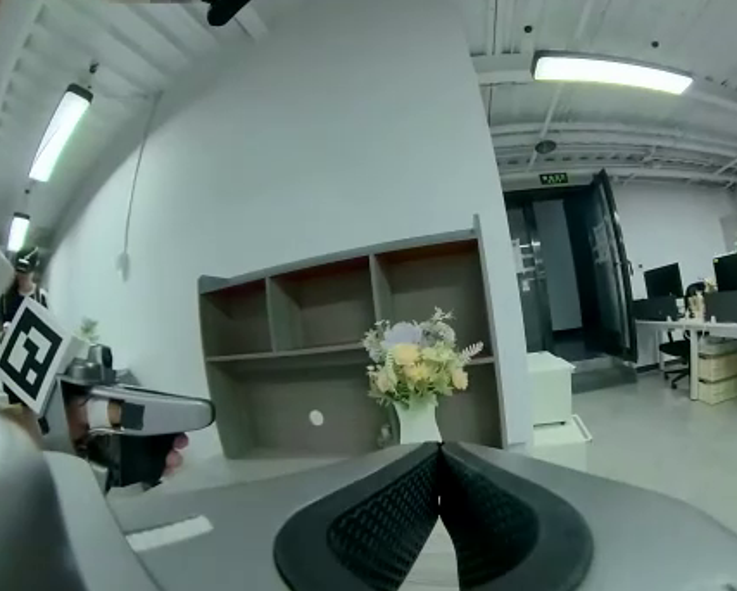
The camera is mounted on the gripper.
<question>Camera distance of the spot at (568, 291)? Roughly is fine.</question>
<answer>111 in</answer>
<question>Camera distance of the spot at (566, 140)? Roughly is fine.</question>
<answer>75 in</answer>
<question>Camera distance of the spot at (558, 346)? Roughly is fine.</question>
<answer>110 in</answer>
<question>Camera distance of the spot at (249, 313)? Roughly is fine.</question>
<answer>35 in</answer>
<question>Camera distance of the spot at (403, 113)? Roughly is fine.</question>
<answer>30 in</answer>
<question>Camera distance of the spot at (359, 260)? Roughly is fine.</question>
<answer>26 in</answer>
